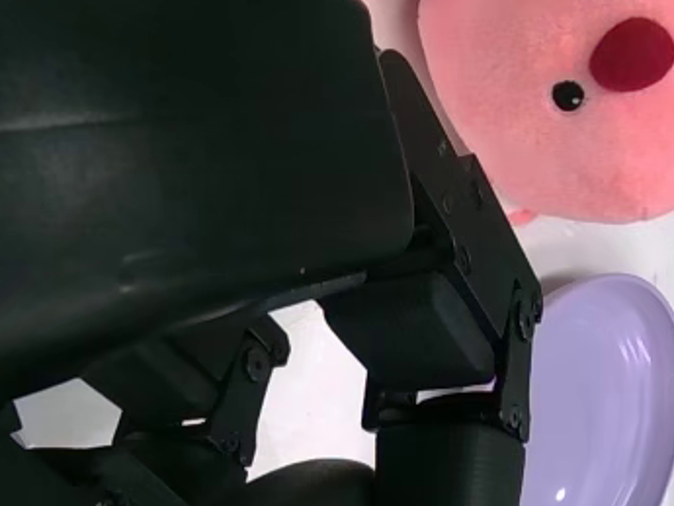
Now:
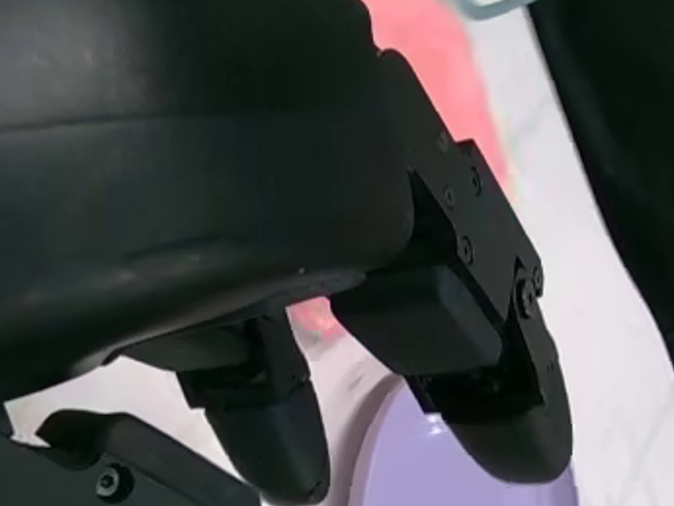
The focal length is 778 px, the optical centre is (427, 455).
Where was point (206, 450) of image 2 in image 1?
hidden
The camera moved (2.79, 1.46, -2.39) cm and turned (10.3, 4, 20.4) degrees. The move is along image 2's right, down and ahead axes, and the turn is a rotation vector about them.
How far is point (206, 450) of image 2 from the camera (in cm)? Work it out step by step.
Same point in image 1: hidden, so can't triangulate
Depth by eye ≈ 30.6 cm
